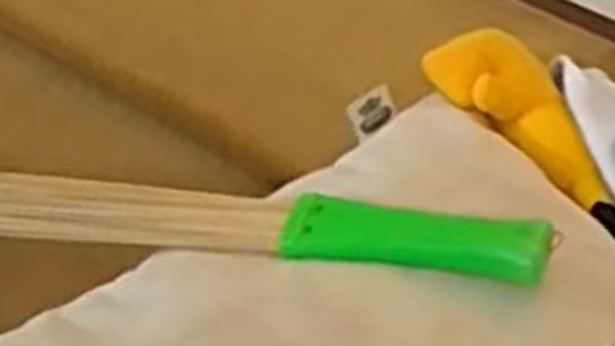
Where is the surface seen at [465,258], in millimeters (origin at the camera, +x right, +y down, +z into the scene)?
(92, 50, 709)

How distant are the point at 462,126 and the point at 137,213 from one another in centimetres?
22.9

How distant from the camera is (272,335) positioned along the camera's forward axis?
673mm

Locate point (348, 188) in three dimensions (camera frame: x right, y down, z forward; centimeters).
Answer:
(2.7, 1.0, 80.2)

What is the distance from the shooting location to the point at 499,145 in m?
0.82

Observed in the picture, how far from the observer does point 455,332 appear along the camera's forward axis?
0.69m

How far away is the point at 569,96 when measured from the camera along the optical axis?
86.4 cm

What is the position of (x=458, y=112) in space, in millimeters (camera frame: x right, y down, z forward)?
(105, -42, 845)

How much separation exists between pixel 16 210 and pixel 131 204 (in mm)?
88

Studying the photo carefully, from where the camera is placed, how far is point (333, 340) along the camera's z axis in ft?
2.22

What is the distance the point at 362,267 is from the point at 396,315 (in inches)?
1.64

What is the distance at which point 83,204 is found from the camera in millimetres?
824

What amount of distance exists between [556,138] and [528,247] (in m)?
0.18

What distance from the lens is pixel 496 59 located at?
875 mm

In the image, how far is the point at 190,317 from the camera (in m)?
0.68

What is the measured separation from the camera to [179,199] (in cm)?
79.8
